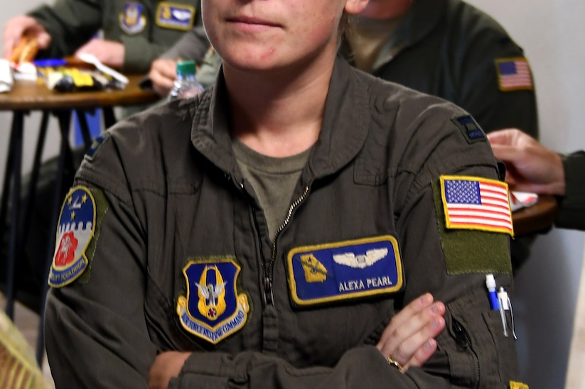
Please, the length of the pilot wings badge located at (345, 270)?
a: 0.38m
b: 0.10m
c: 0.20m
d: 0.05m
b

